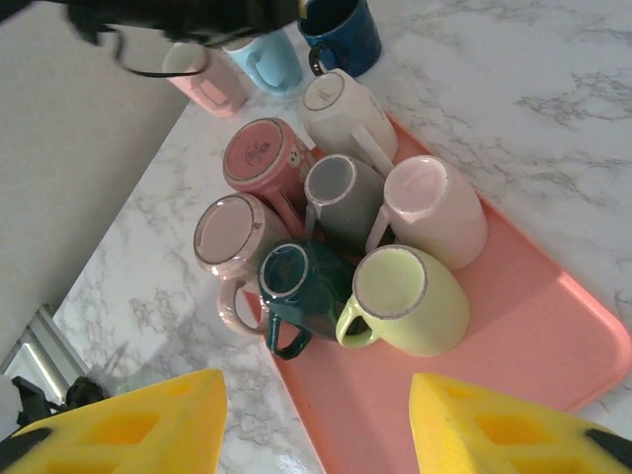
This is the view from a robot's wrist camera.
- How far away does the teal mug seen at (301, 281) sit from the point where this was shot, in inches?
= 12.2
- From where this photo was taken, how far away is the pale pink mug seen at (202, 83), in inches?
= 21.8
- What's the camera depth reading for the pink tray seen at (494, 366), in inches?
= 12.7
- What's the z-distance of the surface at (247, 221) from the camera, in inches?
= 14.1
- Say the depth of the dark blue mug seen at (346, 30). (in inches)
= 18.2
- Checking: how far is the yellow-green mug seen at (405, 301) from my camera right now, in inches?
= 10.8
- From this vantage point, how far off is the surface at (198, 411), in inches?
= 2.9
